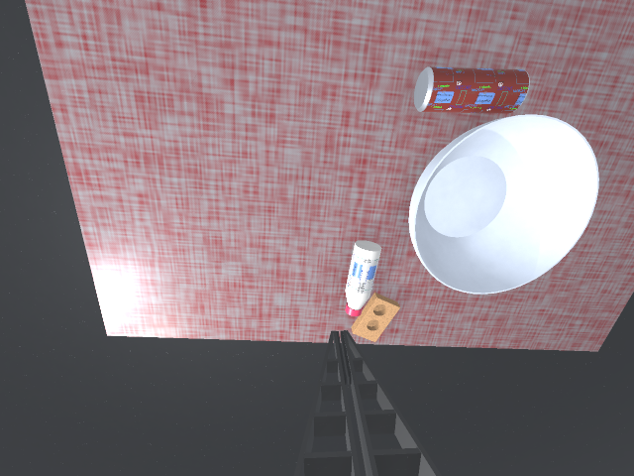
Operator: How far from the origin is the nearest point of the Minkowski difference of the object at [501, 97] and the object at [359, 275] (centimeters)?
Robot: About 20.7 cm
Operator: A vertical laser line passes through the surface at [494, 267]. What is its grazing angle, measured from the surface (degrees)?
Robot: About 26 deg
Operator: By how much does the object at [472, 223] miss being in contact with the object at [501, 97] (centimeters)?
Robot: About 2.3 cm
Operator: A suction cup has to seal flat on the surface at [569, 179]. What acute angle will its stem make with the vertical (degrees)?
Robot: About 70 deg
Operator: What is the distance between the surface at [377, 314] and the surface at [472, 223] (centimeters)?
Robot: About 23.2 cm
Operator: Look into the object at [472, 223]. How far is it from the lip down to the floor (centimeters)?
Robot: About 9.4 cm
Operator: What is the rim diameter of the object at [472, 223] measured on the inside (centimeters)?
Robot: About 24.1 cm
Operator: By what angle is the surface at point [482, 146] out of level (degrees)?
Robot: About 46 deg
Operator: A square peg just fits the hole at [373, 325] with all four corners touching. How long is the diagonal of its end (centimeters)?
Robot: About 2.6 cm
